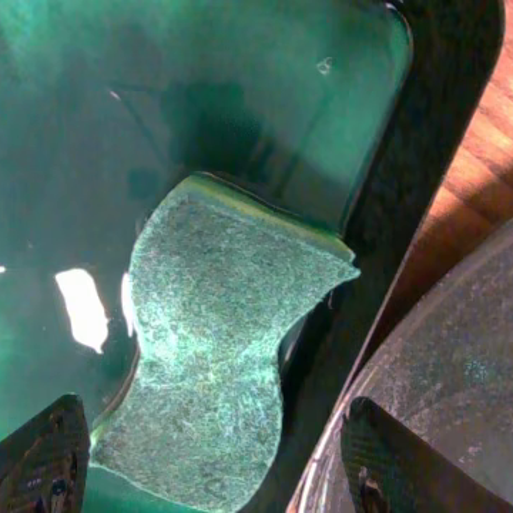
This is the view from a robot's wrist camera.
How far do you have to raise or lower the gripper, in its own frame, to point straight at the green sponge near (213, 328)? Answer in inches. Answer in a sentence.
In the gripper frame, the vertical correction needed to align with the green sponge near (213, 328) is 0.8 inches down.
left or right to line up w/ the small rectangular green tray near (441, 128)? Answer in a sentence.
It's right for the small rectangular green tray near (441, 128).
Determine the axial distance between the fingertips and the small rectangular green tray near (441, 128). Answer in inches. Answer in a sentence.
I'd say 2.9 inches.
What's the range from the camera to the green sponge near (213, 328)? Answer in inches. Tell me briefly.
About 6.3 inches.
